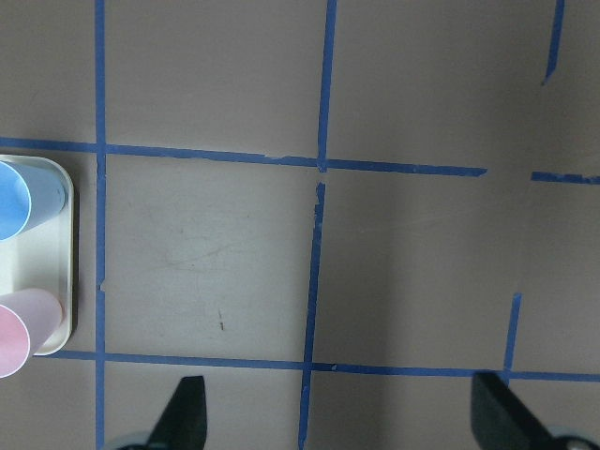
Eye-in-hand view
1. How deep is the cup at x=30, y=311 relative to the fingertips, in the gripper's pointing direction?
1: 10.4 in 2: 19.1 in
1
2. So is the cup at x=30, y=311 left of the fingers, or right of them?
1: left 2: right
1
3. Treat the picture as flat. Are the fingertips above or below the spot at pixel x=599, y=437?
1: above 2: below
1
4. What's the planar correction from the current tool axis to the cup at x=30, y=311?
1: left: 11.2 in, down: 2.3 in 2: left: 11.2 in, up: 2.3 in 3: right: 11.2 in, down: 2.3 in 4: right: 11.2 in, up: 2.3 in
1
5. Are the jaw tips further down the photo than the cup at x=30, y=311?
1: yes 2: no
1
